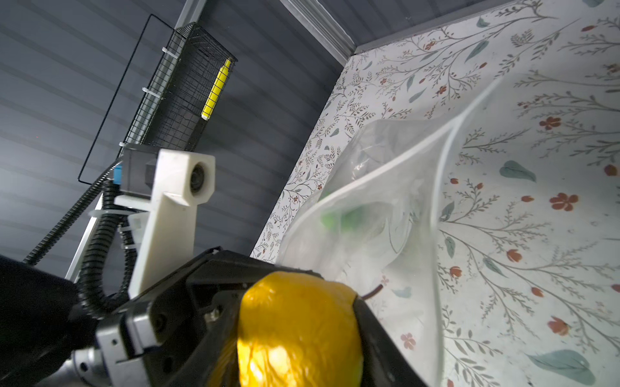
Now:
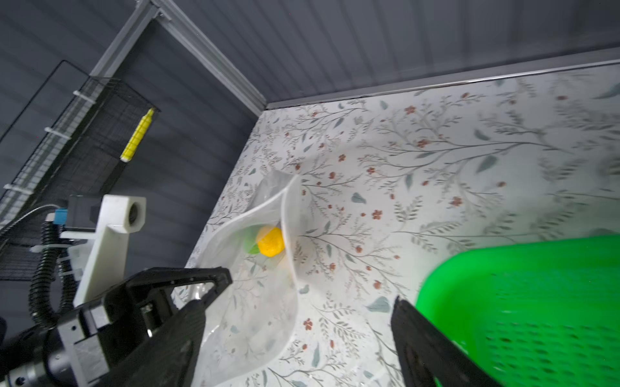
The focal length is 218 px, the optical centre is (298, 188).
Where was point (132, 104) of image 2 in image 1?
[212, 57]
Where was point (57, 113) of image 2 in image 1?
[151, 73]
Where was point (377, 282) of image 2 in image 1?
[558, 322]
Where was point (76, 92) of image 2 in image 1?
[164, 49]
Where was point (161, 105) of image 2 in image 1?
[239, 57]
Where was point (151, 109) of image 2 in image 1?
[228, 60]
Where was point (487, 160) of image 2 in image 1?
out of view
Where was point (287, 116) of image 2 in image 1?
[384, 57]
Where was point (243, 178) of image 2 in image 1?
[323, 140]
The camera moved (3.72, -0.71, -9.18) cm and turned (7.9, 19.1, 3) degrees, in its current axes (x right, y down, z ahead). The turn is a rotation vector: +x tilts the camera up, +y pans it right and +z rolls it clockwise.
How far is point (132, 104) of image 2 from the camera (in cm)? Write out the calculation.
Same point in image 1: (212, 57)
Lens distortion: small, but non-square pixels can throw off triangulation
Depth ~ 54.4 cm
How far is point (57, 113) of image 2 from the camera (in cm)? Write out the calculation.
Same point in image 1: (151, 73)
Lens distortion: small, but non-square pixels can throw off triangulation
Depth ~ 45.7 cm
